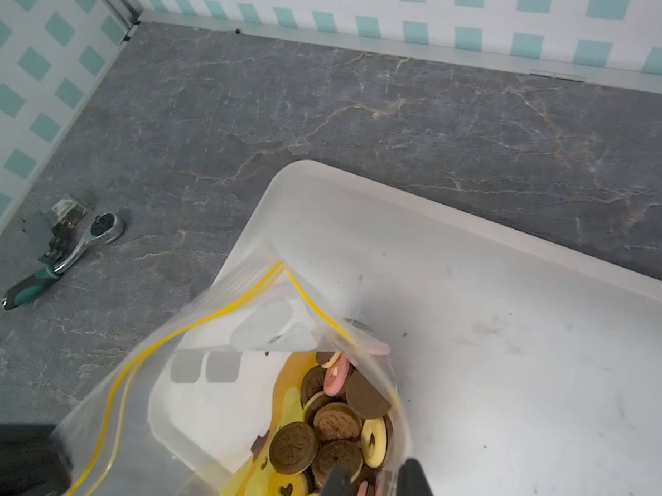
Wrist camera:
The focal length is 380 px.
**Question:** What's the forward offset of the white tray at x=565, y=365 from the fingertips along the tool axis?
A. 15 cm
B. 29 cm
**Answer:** A

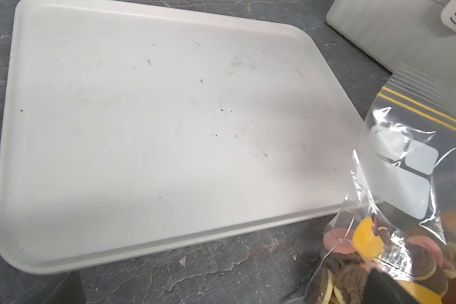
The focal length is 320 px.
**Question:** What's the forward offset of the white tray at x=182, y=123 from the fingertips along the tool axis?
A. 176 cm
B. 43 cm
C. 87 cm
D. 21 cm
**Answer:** D

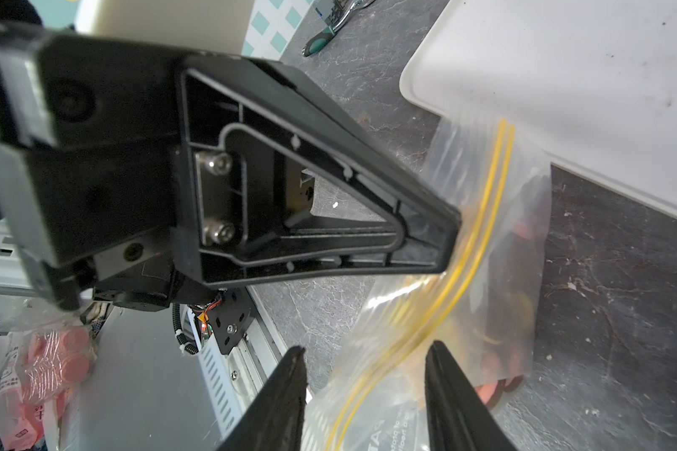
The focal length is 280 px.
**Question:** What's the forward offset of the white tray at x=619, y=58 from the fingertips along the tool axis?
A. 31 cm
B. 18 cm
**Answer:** B

